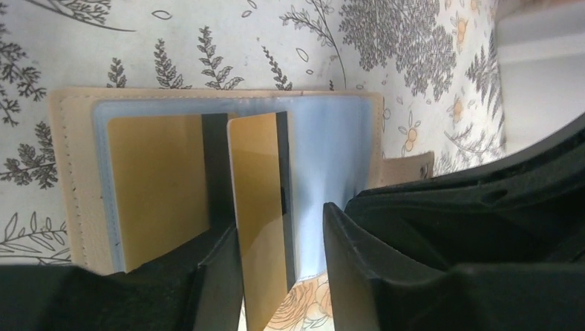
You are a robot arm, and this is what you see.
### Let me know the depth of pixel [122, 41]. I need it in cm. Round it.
11 cm.

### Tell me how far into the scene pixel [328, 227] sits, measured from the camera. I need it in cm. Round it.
12 cm.

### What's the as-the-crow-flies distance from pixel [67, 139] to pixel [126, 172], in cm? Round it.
2 cm.

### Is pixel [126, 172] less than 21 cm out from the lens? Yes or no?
Yes.

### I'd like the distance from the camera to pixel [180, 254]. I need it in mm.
85 mm.

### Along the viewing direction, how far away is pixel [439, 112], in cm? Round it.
24 cm.

